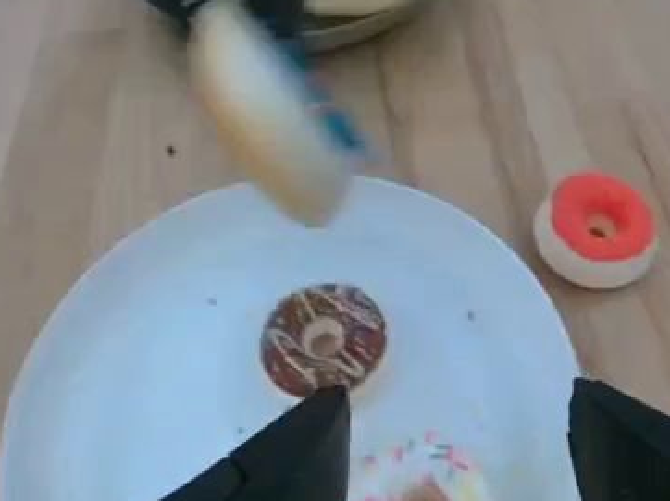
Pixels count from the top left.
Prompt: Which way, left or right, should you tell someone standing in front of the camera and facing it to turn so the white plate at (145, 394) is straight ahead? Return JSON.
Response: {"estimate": "right"}

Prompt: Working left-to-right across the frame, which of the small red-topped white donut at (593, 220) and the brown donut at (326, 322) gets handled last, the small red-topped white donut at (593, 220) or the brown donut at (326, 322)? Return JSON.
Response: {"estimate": "the small red-topped white donut"}

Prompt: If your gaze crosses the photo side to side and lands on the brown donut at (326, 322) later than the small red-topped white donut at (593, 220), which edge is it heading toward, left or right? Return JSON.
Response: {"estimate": "left"}

